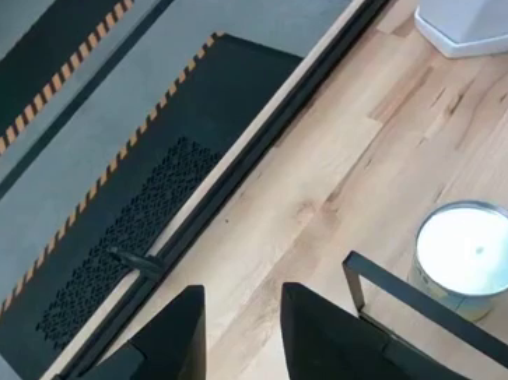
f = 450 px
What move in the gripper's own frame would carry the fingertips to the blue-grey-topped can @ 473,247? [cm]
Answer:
right by 17.1, down by 6.1, forward by 18.1
